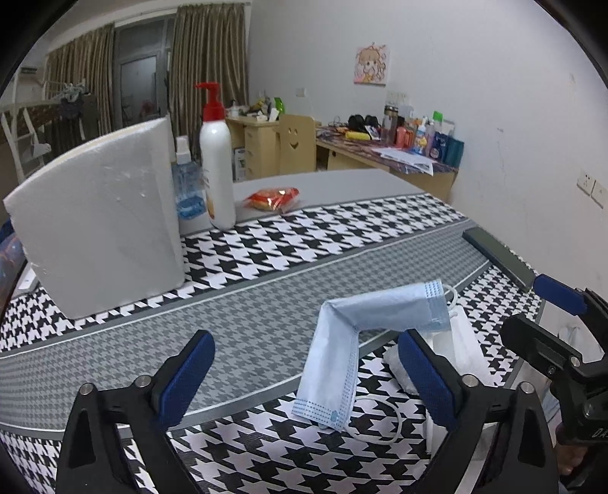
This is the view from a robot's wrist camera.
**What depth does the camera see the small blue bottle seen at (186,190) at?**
31.1 cm.

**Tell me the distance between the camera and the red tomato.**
Not found.

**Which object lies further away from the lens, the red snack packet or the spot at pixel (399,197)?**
The spot at pixel (399,197).

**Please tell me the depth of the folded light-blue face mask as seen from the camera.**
18.3 cm.

